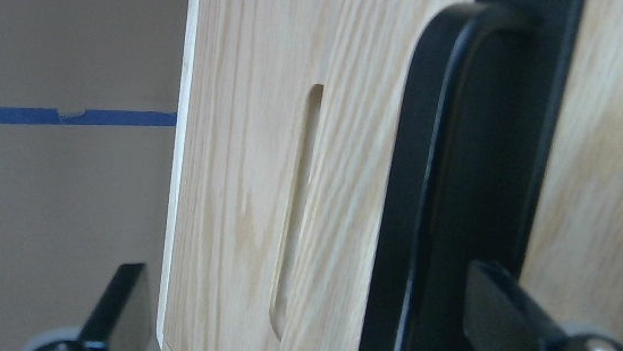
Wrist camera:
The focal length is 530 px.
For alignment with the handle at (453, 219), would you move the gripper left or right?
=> It's right for the handle at (453, 219).
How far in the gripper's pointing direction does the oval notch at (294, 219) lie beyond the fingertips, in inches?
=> Something like 3.1 in.
